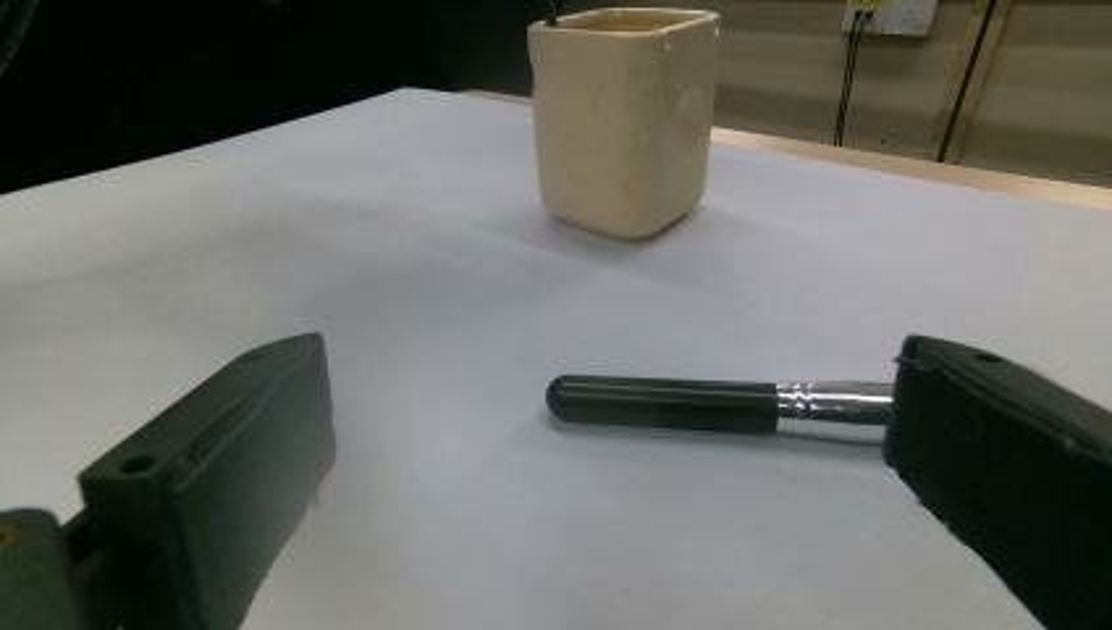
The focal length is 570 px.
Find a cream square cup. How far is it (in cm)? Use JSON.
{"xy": [622, 61], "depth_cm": 26.2}
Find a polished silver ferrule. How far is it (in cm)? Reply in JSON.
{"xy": [840, 400], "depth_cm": 18.7}
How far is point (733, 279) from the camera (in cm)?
28.3
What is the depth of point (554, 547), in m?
0.17
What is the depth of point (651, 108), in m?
0.28
